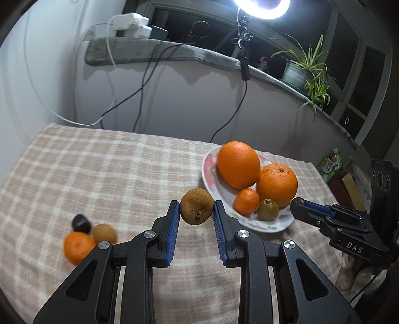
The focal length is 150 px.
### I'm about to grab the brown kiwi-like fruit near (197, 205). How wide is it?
Somewhere near 2.6 centimetres.

